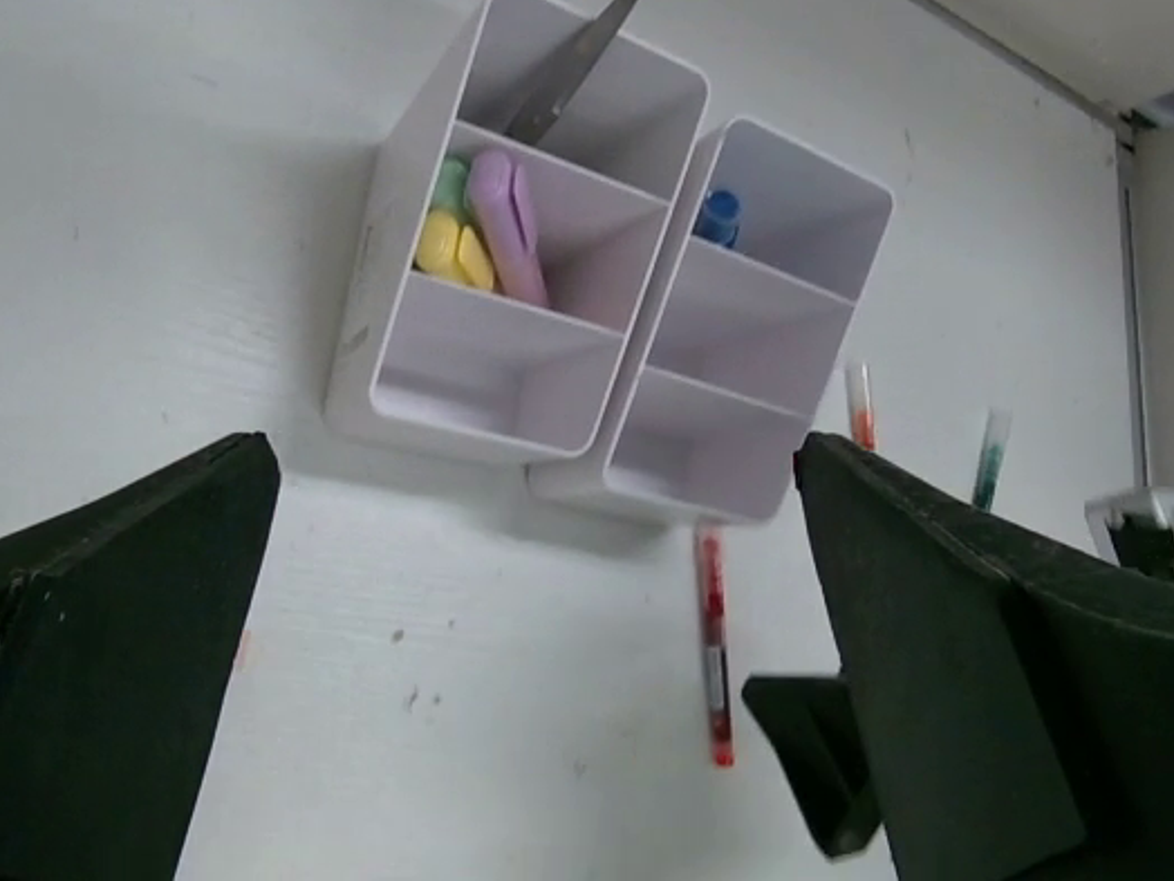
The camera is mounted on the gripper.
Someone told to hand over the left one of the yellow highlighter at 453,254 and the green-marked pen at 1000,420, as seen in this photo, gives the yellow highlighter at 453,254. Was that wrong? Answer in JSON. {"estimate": "no"}
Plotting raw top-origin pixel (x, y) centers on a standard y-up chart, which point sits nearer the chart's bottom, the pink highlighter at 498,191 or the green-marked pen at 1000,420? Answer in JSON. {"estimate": "the pink highlighter"}
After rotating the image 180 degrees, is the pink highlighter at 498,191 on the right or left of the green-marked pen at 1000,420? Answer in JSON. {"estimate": "right"}
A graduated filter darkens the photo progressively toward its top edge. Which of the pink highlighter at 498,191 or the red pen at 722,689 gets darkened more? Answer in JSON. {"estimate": "the pink highlighter"}
